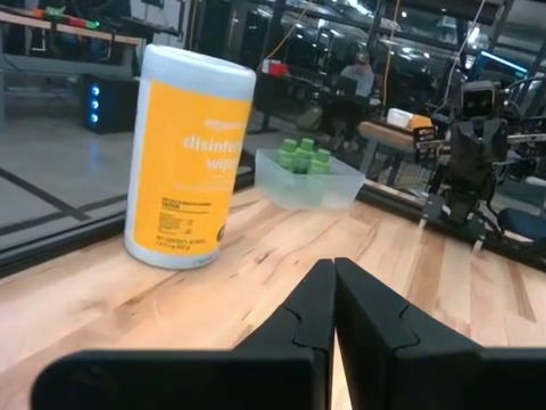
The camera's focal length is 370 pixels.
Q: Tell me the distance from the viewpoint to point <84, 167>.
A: 2.775 m
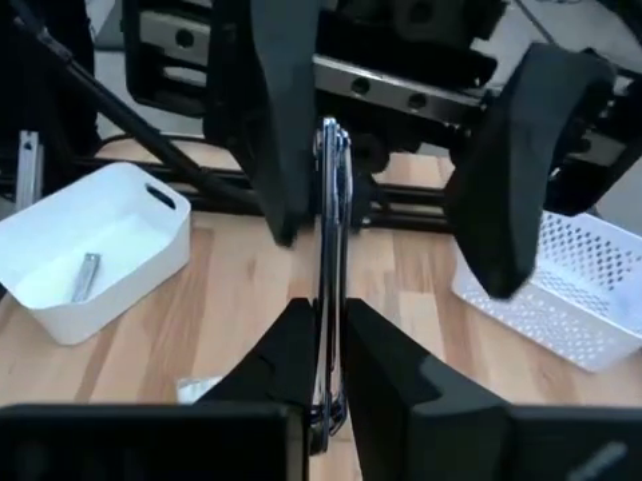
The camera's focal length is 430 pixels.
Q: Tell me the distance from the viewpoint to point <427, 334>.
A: 0.489 m
